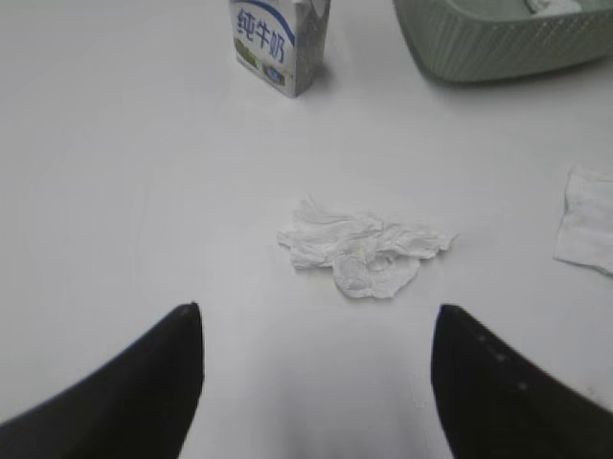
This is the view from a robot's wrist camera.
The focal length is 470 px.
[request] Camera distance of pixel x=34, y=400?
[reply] Maybe 30.2 cm.
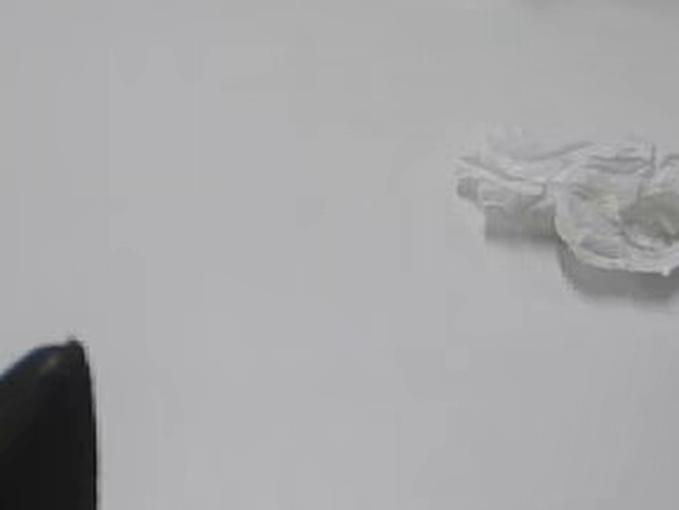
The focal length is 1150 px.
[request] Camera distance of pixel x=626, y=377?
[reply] Maybe 39.9 cm.
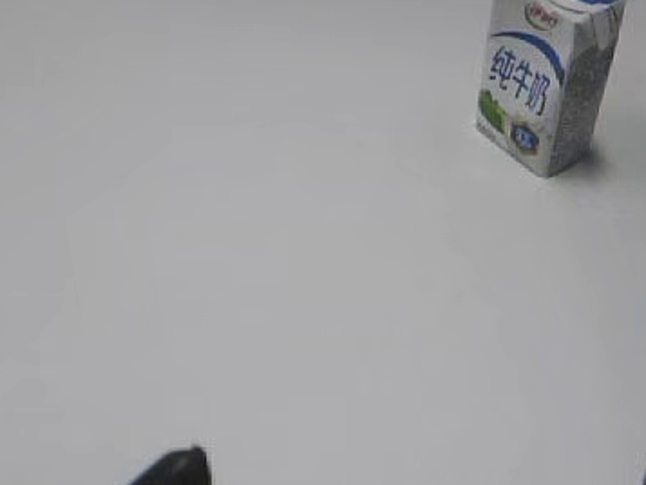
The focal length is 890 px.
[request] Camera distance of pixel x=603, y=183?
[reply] Maybe 51.7 cm.
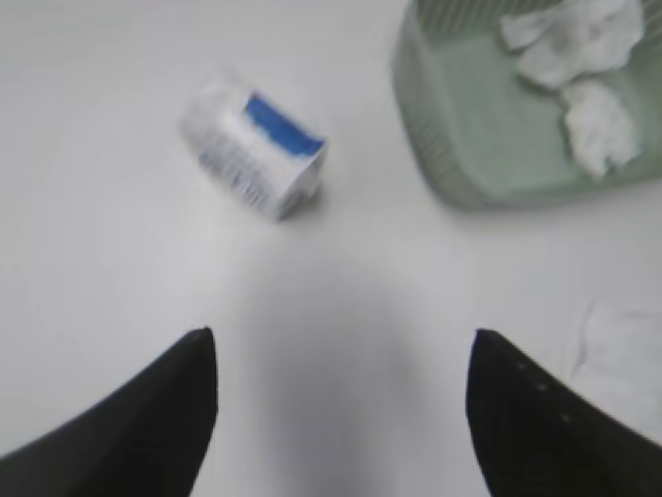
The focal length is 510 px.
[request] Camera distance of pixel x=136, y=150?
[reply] Maybe 33.7 cm.
